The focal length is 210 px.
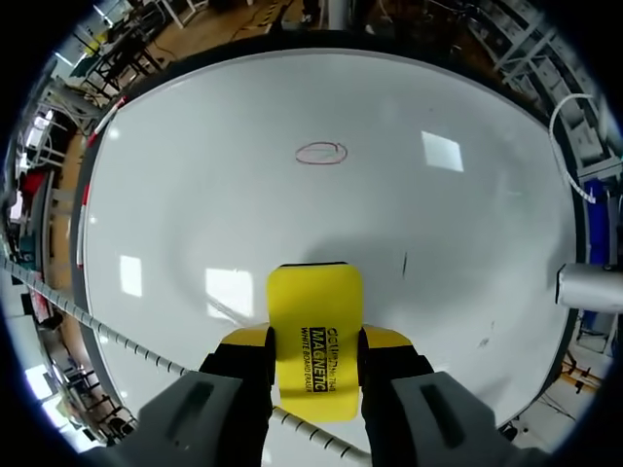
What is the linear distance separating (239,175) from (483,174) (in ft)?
0.77

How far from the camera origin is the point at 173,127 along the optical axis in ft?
0.54

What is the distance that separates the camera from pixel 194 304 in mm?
155

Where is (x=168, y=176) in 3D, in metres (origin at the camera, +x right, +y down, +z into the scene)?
(-0.150, -0.062, 0.162)

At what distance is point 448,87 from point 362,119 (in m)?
0.14

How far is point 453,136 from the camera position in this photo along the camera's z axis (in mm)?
153

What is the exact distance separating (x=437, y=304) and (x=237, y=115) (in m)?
0.25

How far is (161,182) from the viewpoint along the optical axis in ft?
0.53

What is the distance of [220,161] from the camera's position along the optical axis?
160 mm

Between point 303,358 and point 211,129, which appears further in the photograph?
point 211,129

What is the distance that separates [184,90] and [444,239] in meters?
0.33

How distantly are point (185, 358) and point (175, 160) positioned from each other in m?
0.20

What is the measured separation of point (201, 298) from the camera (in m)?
0.15

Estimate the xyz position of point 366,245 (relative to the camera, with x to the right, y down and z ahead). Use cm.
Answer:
(3.8, 0.6, 15.3)

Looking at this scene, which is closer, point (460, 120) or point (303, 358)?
point (303, 358)

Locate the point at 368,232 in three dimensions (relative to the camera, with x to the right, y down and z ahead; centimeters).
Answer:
(3.9, -0.5, 15.3)

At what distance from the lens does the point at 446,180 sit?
0.15 m

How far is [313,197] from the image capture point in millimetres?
156

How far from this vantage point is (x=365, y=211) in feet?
0.50

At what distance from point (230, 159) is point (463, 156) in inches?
8.72

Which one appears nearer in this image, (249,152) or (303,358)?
(303,358)
